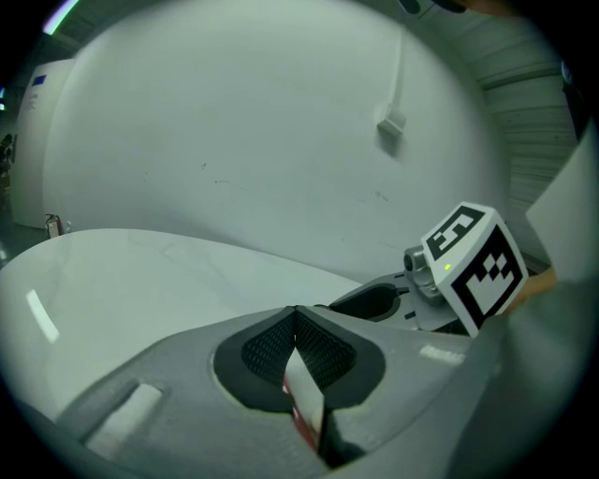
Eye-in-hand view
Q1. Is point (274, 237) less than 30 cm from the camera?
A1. No.

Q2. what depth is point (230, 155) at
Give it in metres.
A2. Around 0.367 m.

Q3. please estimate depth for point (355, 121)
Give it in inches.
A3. Around 14.4 in.

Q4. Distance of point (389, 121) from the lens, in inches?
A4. Around 13.1 in.

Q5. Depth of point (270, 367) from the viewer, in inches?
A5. Around 2.8 in.

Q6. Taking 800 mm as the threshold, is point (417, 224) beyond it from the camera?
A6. No.

